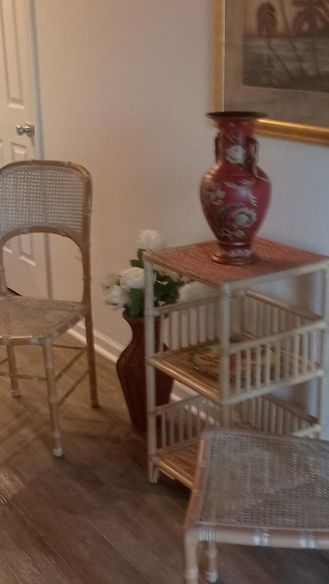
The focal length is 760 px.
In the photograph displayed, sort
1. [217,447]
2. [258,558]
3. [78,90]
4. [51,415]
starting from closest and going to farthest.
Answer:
[217,447], [258,558], [51,415], [78,90]

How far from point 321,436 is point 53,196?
133cm

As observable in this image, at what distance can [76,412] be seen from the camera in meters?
2.94

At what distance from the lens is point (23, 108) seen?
3654mm

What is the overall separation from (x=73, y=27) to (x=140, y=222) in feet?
2.87

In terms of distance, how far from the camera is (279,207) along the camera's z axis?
7.60ft

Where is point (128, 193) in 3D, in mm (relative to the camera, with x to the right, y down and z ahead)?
(-143, -392, 3042)

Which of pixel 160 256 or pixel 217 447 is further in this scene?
pixel 160 256

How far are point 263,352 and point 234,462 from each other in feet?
1.99

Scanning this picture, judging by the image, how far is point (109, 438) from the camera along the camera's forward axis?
275 cm

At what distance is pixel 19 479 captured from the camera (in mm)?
2516

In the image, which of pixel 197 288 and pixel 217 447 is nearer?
pixel 217 447

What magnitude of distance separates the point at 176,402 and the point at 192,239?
60cm

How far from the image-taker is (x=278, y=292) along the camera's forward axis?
2.38 meters

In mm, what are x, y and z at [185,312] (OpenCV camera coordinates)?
(76, 71, 2661)

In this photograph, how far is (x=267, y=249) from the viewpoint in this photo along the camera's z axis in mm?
2208

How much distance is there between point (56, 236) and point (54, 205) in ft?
2.37

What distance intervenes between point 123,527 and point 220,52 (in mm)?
1480

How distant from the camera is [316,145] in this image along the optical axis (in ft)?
6.98

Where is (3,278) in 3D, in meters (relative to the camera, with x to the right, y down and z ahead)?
(-0.60, -0.05, 2.90)

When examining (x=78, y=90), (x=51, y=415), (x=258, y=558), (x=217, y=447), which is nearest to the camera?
(x=217, y=447)

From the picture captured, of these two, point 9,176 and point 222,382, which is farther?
point 9,176

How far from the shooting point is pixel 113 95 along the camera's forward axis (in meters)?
3.00
